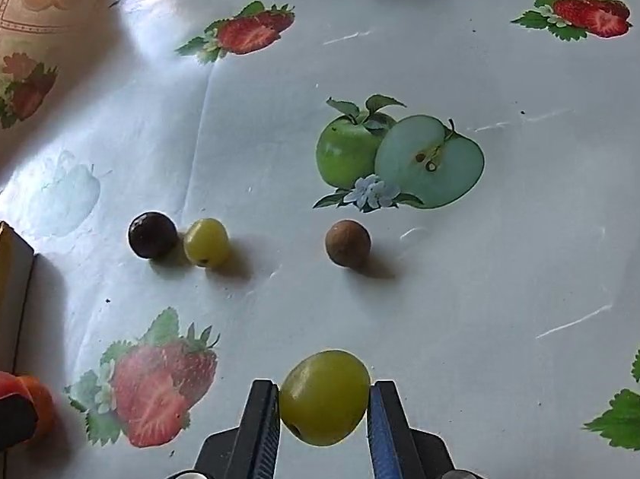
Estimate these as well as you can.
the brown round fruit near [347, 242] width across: 0.021 m.
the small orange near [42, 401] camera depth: 0.209 m.
